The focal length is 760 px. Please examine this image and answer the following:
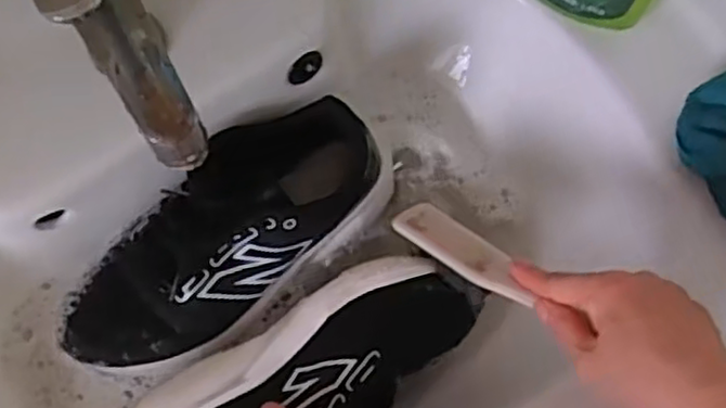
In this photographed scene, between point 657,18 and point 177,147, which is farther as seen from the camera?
point 657,18

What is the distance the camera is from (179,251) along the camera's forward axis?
0.529m

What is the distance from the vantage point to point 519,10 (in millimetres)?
566

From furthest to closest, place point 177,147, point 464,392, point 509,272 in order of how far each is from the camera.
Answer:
1. point 464,392
2. point 509,272
3. point 177,147

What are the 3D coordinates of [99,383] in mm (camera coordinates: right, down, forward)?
(-194, 132, 556)

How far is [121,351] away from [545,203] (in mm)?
334

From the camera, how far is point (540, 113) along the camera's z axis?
0.585 metres

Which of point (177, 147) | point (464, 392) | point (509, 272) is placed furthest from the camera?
point (464, 392)

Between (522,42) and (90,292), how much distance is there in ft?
1.210

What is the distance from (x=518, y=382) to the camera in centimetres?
52.1

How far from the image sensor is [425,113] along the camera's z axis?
0.625m

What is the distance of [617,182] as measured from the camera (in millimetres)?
547

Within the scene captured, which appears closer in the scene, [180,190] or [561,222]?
[180,190]

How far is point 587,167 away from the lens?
1.854ft

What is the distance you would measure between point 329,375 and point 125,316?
0.159 metres

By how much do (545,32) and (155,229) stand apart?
0.319m

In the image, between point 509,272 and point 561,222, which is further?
point 561,222

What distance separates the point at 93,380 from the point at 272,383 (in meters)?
0.146

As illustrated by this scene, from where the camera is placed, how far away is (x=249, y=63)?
1.734 ft

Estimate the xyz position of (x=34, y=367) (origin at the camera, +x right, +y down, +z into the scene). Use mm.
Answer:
(-243, 120, 559)

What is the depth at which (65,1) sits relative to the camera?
30.4 centimetres

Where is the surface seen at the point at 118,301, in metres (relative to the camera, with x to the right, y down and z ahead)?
(-0.175, 0.069, 0.542)

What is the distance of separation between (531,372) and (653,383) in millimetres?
146
